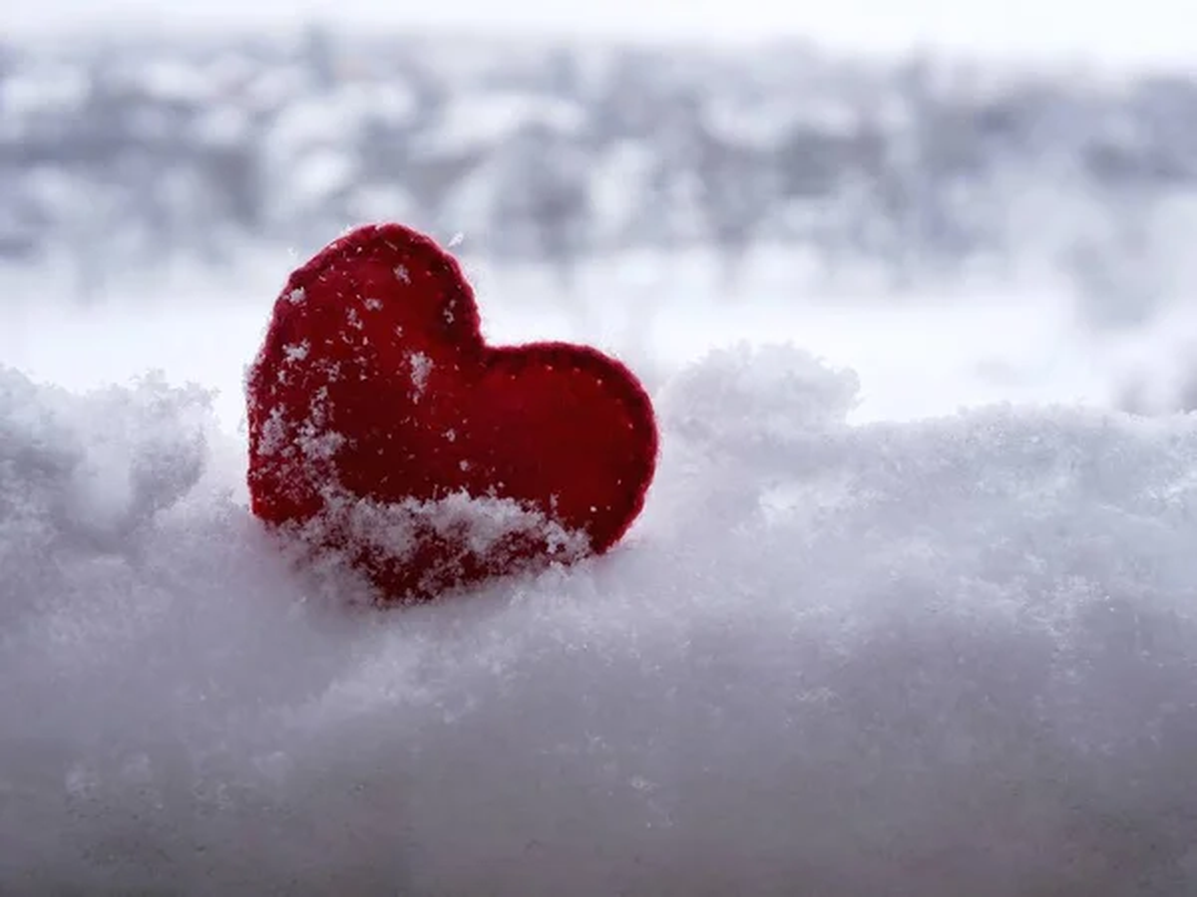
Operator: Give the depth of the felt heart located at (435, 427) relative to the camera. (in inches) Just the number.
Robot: 11.3
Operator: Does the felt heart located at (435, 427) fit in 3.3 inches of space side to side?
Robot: yes
